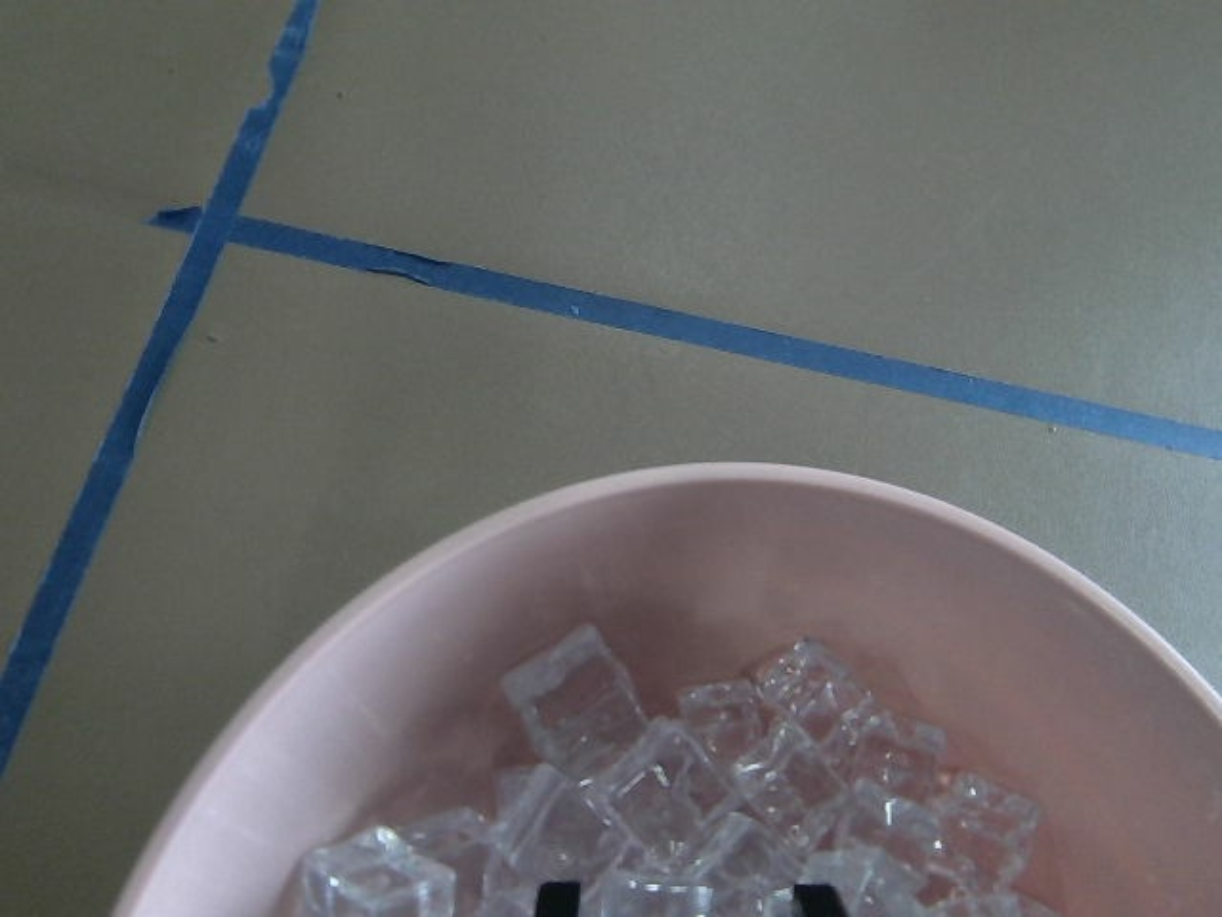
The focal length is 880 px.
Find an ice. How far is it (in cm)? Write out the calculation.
Position in the image: (575, 696)
Opposite edges: (544, 652), (612, 760)
Span in the image = sqrt((612 - 544)^2 + (760 - 652)^2) = 128 px
True span: about 2.8 cm
Depth = focal length * true span / span in the image = 880 * 2.8 / 128 = 19.2 cm
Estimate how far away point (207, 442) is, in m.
0.25
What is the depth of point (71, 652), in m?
0.23
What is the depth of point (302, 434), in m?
0.25
